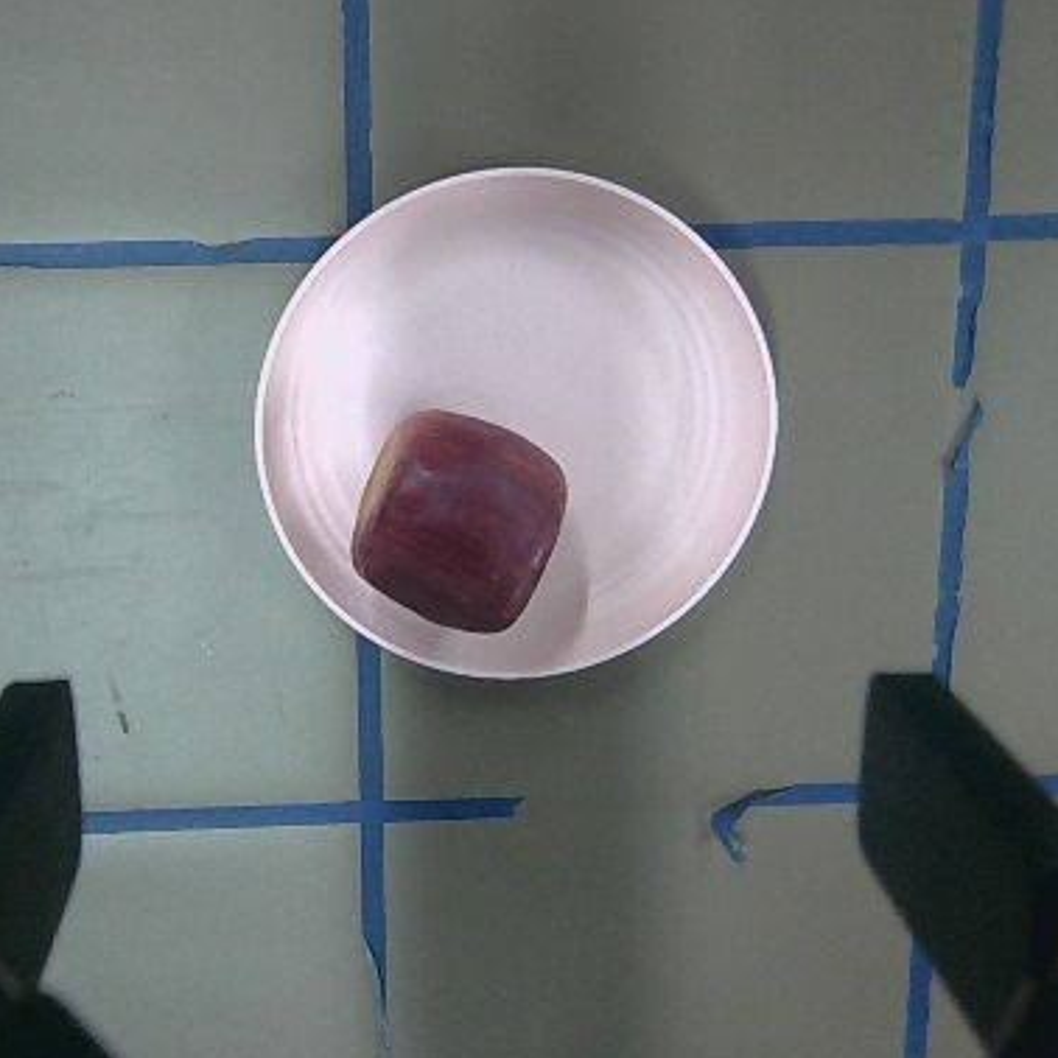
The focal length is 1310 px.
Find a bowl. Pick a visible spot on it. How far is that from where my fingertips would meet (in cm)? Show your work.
Where the fingertips would meet: at (467, 709), depth: about 15.9 cm
Bowl: at (538, 300), depth: about 50.8 cm
Ahead = object depth - fingertip depth = 50.8 - 15.9 = 34.9 cm
Right of the fingertips: about 5.3 cm
Down from the fingertips: about -7.4 cm
Distance = sqrt(ahead^2 + right^2 + down^2) = sqrt(34.9^2 + 5.3^2 + (-7.4)^2) = 36.1 cm
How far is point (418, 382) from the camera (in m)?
0.51
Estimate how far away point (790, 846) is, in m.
0.56
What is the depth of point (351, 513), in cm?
51.8
